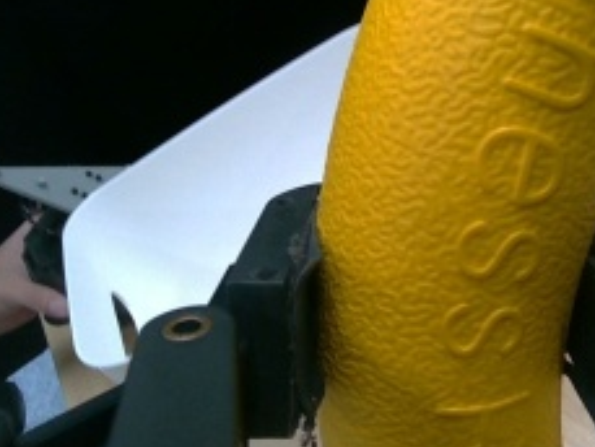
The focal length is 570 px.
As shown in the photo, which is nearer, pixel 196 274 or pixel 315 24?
pixel 196 274

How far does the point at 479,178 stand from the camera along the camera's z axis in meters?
0.065

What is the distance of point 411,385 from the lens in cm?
7.4

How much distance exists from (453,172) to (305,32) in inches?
60.18

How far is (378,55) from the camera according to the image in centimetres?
7.0

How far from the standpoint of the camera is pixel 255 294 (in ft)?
0.242

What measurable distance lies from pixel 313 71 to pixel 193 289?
17.0cm

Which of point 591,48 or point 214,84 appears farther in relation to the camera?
point 214,84

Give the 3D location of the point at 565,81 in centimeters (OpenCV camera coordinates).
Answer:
(3.1, -1.6, 6.0)

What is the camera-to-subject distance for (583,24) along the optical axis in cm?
5.8

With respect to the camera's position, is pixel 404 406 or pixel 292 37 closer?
pixel 404 406

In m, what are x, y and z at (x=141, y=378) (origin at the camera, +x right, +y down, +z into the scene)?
(-0.016, 0.017, 0.065)

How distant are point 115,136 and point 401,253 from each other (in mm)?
1436

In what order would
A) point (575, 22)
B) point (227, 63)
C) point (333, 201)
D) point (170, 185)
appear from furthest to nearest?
point (227, 63) > point (170, 185) > point (333, 201) > point (575, 22)

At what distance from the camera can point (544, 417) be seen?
0.250ft

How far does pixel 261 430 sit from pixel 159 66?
141.1 centimetres

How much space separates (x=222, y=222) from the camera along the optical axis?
0.416m

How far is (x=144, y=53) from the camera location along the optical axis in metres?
1.369

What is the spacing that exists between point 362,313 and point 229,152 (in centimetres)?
33.8

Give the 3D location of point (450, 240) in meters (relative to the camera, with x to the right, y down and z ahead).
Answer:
(0.019, 0.002, 0.068)

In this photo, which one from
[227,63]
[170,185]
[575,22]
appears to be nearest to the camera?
[575,22]

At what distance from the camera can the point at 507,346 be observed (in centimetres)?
7.1
